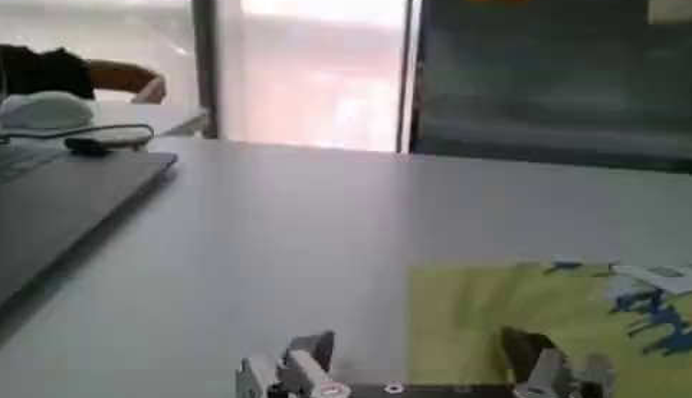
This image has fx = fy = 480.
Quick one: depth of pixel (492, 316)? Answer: I'd estimate 263 mm.
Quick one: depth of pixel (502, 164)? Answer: I'd estimate 591 mm.
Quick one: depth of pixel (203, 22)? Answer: I'd estimate 1702 mm.
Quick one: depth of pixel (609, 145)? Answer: I'd estimate 1105 mm.
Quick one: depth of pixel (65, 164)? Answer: I'd estimate 458 mm.
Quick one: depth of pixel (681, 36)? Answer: I'd estimate 1348 mm.
